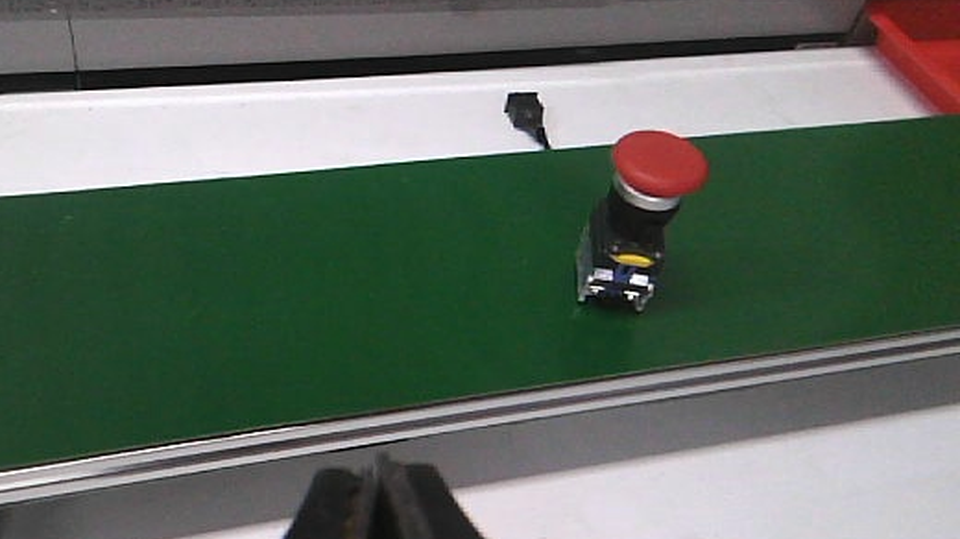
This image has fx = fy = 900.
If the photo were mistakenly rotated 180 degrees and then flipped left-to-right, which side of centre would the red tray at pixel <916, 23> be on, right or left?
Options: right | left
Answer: right
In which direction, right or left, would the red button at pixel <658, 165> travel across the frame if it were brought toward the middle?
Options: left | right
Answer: left
